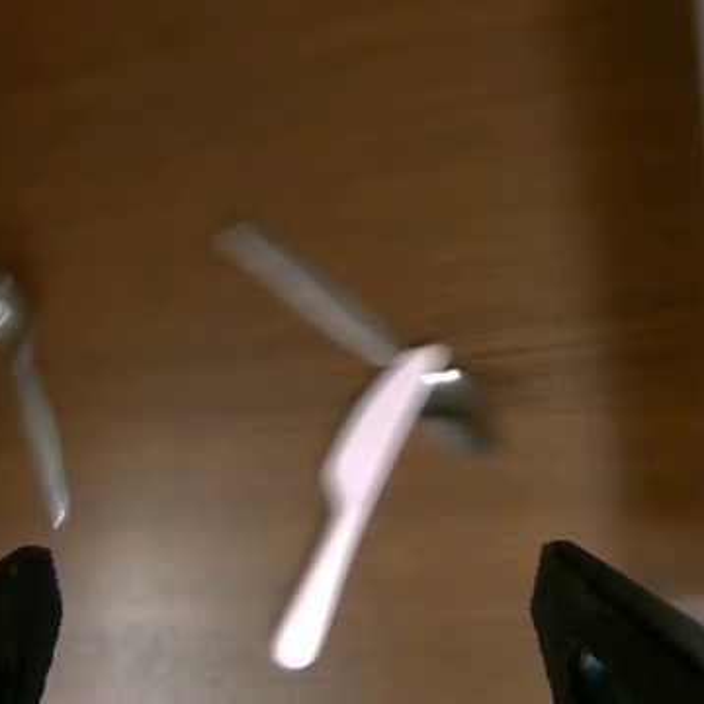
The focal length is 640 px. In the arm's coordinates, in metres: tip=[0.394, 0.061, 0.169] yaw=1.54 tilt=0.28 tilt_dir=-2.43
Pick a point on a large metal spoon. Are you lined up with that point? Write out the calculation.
Large metal spoon: pixel (323, 302)
Going straight down, the gripper lands at: (381, 331)
Error right in the image ≈ -0.024 m
Error up in the image ≈ 0.011 m
Image right, in the arm's axes = (cos(yaw), sin(yaw)) = (cos(1.54), sin(1.54)) = (0.031, 1.000)
Image up, in the arm's axes = (-sin(yaw), cos(yaw)) = (-1.000, 0.031)
Move = error right × image right + error up × image up = -0.024 × (0.031, 1.000) + 0.011 × (-1.000, 0.031) = (-0.012, -0.024) m
Goal = tip + move = (0.394, 0.061) + (-0.012, -0.024) = (0.382, 0.037) m
Distance to move = √((-0.012)² + (-0.024)²) = 0.027 m
Lined up (within 0.02 m)? 0.027 ≥ 0.02, so no
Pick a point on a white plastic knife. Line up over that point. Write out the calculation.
White plastic knife: pixel (370, 439)
Going straight down, the gripper lands at: (381, 331)
Error right in the image ≈ -0.003 m
Error up in the image ≈ -0.048 m
Image right, in the arm's axes = (cos(yaw), sin(yaw)) = (cos(1.54), sin(1.54)) = (0.031, 1.000)
Image up, in the arm's axes = (-sin(yaw), cos(yaw)) = (-1.000, 0.031)
Move = error right × image right + error up × image up = -0.003 × (0.031, 1.000) + (-0.048) × (-1.000, 0.031) = (0.048, -0.004) m
Goal = tip + move = (0.394, 0.061) + (0.048, -0.004) = (0.442, 0.057) m
Distance to move = √(0.048² + (-0.004)²) = 0.048 m
Already lined up (within 0.02 m)? 0.048 ≥ 0.02, so no
